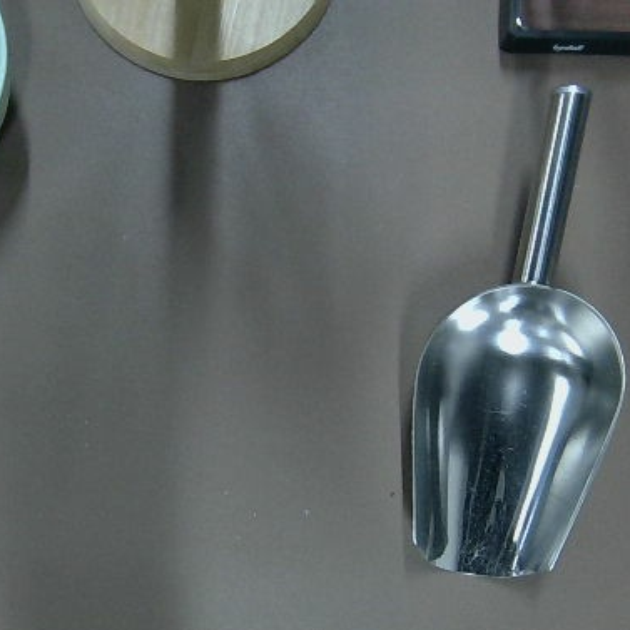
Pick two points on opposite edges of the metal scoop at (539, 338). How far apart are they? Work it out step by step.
Real size ≈ 8.1 cm
Opposite edges: (459, 306), (624, 372)
Apparent size = √((624 − 459)² + (372 − 306)²) = 178 px
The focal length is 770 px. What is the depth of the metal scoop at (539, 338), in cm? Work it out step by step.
Depth = focal length × real size ÷ apparent size = 770 × 8.1 ÷ 178 = 35.0 cm
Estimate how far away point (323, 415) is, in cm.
40.4
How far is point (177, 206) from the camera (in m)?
0.414
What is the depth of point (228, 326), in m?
0.408
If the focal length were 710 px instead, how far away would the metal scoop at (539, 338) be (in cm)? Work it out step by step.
Depth = focal length × real size ÷ apparent size = 710 × 8.1 ÷ 178 = 32.3 cm
